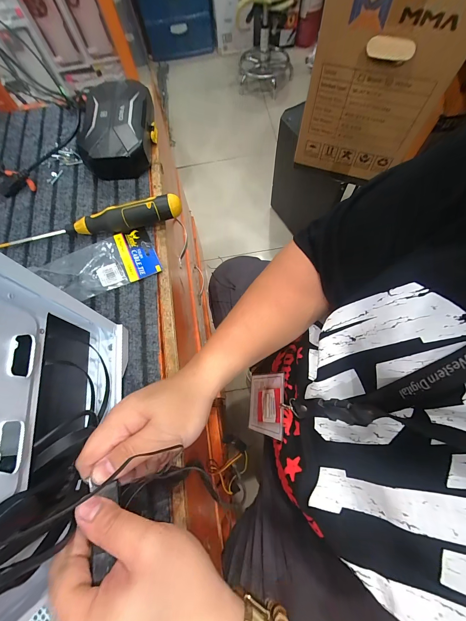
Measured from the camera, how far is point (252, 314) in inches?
12.42

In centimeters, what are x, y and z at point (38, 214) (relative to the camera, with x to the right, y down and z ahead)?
(-32.5, -16.0, 44.7)

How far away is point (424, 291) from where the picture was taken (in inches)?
8.57

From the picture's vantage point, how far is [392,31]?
1.610 ft

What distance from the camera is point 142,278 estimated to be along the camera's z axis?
39.4 centimetres

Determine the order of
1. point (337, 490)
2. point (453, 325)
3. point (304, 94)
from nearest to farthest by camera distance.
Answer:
point (453, 325)
point (337, 490)
point (304, 94)

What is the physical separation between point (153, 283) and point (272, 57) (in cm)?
191.0

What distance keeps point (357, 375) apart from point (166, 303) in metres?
0.264

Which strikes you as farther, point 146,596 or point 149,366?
point 149,366

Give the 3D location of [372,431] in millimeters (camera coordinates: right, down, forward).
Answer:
(143, 124, 275)

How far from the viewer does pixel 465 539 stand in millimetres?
184

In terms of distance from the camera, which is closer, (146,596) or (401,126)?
(146,596)

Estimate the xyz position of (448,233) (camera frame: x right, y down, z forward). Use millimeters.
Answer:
(253, -90, 314)

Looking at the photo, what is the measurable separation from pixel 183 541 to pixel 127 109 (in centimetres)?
58.5

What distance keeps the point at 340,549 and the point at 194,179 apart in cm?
162.3

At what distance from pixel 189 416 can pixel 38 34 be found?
115.6 cm

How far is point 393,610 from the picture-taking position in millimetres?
220

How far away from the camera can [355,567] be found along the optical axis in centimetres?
25.1

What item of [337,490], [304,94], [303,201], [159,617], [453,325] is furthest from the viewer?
[304,94]

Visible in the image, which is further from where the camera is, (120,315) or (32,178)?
(32,178)

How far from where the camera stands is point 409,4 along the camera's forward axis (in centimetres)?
45.6

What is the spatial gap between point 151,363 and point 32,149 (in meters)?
0.476

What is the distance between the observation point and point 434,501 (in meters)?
0.204
